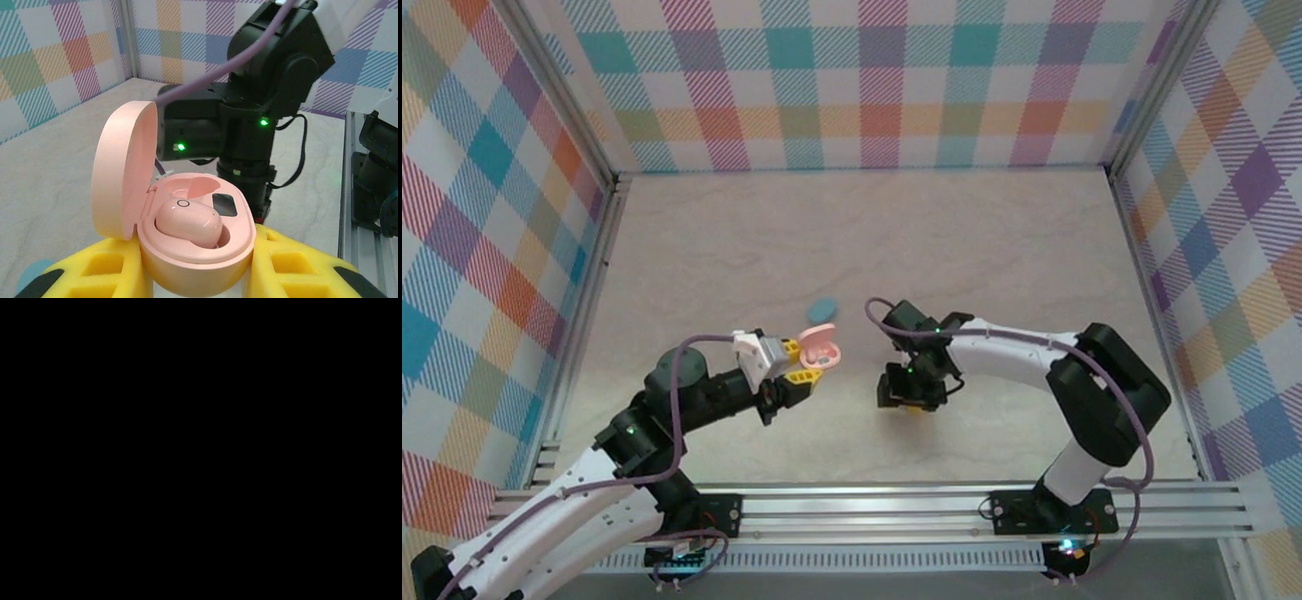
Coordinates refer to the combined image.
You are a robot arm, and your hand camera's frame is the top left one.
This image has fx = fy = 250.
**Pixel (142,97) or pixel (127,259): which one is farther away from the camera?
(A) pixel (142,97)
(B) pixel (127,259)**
(A)

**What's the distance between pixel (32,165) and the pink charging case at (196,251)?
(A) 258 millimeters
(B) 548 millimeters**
(B)

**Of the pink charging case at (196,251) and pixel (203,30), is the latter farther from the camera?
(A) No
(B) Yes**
(B)

